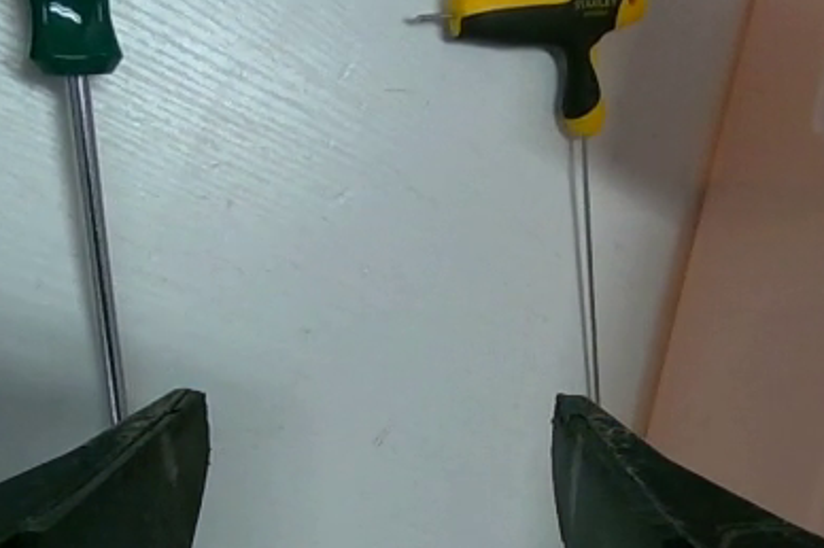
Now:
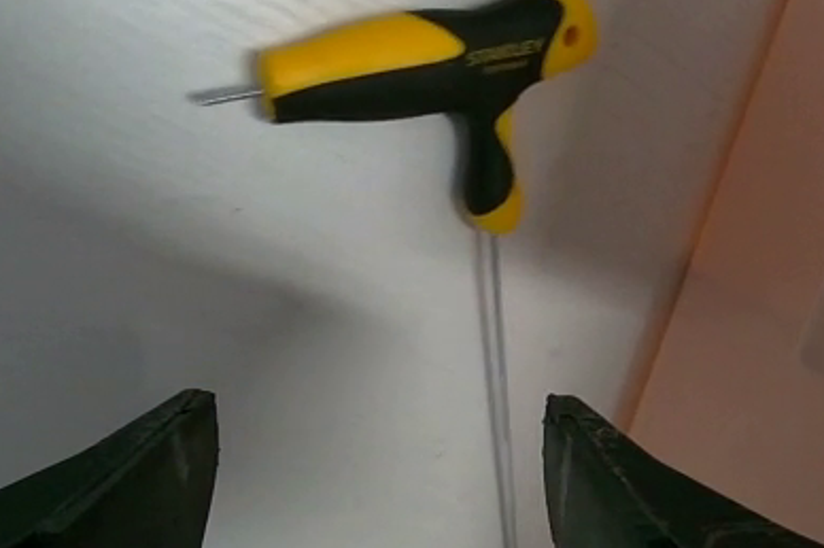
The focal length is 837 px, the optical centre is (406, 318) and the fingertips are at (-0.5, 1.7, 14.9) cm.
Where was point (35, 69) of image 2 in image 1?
out of view
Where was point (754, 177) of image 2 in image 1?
[748, 116]
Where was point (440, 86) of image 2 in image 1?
[557, 23]
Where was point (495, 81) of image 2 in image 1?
[589, 24]
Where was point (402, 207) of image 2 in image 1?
[522, 118]
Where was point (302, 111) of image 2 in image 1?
[474, 33]
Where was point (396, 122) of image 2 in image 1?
[524, 52]
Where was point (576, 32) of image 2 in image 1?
out of view
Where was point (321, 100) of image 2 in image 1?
[487, 26]
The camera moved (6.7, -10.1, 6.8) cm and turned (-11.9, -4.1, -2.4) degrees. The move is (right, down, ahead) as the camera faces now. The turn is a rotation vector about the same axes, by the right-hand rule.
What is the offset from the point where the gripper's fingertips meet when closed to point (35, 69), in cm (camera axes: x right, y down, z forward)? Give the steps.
In image 1: out of view, so can't triangulate
Estimated depth: about 15.6 cm
Right of the camera = (x - centre x) * depth / focal length = (35 - 406) * 15.6 / 837 = -6.9 cm
Down from the camera = (y - centre y) * depth / focal length = (69 - 318) * 15.6 / 837 = -4.6 cm
From the fingertips = (right, down, depth) - fingertips = (-6.9, -4.6, 15.6) - (-0.5, 1.7, 14.9) = (-6.4, -6.3, 0.7) cm
Between the fingers? no
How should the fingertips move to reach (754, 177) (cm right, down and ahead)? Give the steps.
In image 1: (748, 116)
Lens distortion: small
With the camera's turn undone = (748, 116) rotated by (11.9, 4.1, 2.4) degrees = (863, -74)
Shift in y = -74 - 177 = -251 px
Pixels from centre = -74 - 318 = -392 px
Depth = (focal length * move down - pixels from centre * move ahead) / shift = (837 * (-10.1) - (-392) * 6.8) / (-251) = (-8453.7 - (-2665.6)) / (-251) = -5788.1 / (-251) = 23.1 cm
Right of the camera = (x - centre x) * depth / focal length = (754 - 406) * 23.1 / 837 = 9.6 cm
Down from the camera = (y - centre y) * depth / focal length = (177 - 318) * 23.1 / 837 = -3.9 cm
From the fingertips = (right, down, depth) - fingertips = (9.6, -3.9, 23.1) - (-0.5, 1.7, 14.9) = (10.1, -5.6, 8.2) cm
Between the fingers? no
